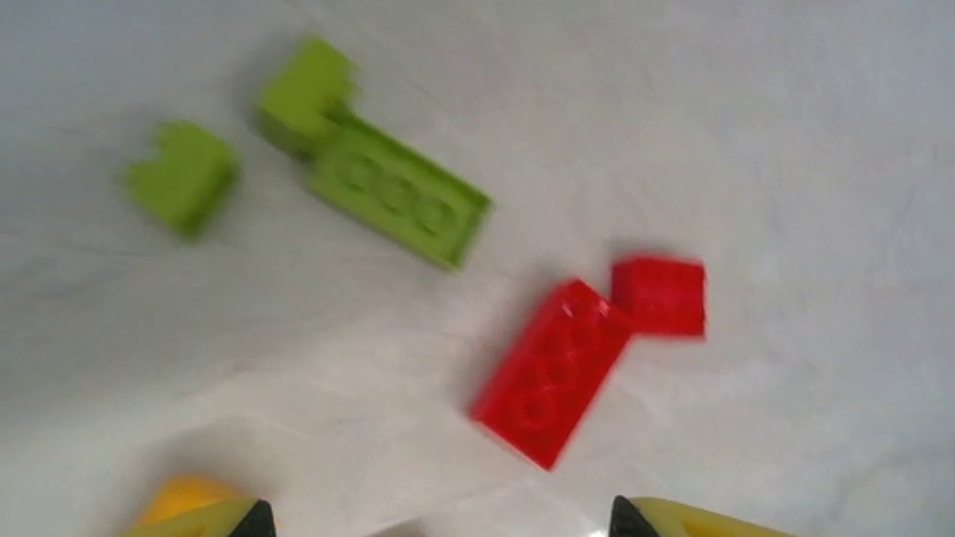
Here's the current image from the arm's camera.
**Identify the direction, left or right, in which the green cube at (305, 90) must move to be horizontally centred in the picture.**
right

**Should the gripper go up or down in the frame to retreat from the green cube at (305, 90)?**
down

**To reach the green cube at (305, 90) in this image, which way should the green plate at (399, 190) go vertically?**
up

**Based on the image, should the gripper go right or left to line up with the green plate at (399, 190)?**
left

